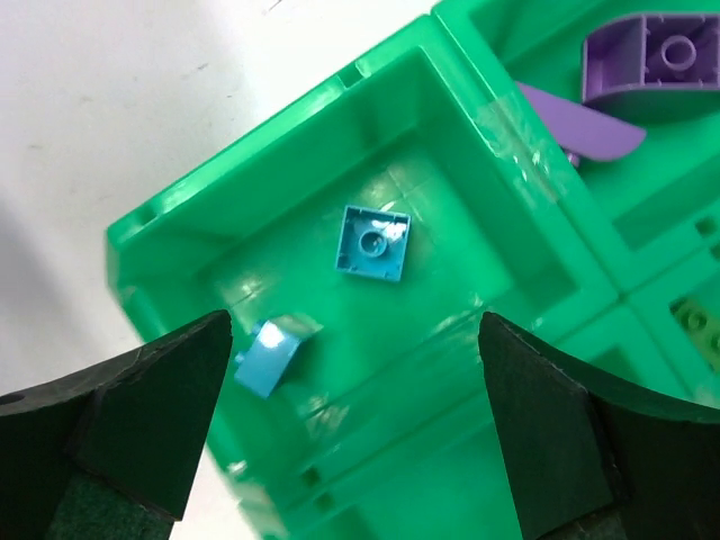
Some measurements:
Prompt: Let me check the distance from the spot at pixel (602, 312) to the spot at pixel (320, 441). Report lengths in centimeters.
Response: 11.4

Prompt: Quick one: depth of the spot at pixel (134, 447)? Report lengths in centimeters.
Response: 9.1

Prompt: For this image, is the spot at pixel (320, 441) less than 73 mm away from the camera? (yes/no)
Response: no

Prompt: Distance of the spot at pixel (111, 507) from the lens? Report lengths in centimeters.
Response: 8.3

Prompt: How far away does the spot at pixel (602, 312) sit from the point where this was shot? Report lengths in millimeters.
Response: 147

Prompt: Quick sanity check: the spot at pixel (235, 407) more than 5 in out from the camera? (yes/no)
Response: yes

